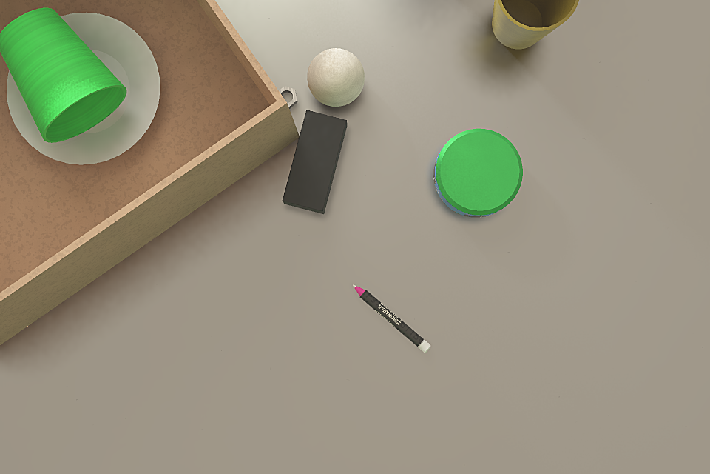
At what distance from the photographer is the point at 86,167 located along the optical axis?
938 millimetres

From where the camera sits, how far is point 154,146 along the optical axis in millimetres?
939

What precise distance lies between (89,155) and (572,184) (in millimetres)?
483

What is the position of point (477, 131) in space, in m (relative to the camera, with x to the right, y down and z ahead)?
(0.119, -0.103, 0.907)

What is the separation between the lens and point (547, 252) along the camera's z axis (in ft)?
3.064

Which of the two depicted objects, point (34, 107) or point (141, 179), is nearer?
point (34, 107)

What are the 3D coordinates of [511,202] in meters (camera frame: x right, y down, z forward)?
(0.157, -0.035, 0.937)

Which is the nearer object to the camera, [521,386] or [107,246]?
[107,246]

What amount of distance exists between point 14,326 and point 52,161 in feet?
0.558

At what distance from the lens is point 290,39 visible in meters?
0.948

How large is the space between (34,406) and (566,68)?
0.633 metres

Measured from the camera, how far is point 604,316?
0.930 meters

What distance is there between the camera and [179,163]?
3.076 feet

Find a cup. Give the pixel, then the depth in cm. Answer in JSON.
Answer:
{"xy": [58, 75], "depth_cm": 85.1}

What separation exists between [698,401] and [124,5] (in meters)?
0.700

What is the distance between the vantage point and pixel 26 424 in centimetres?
92.5

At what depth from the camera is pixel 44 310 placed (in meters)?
0.915

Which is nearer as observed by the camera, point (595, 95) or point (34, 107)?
point (34, 107)

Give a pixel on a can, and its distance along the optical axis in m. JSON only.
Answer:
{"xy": [478, 172], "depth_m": 0.904}
